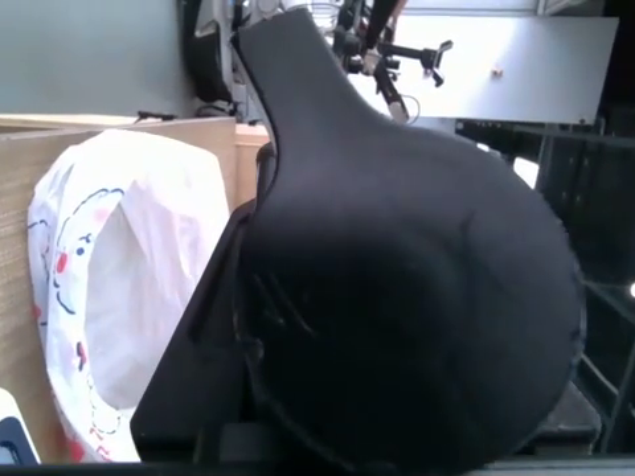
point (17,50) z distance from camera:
110 cm
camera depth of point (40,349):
33 cm
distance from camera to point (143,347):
49 cm
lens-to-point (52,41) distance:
123 cm
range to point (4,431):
22 cm
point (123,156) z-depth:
32 cm
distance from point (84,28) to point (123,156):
136 cm
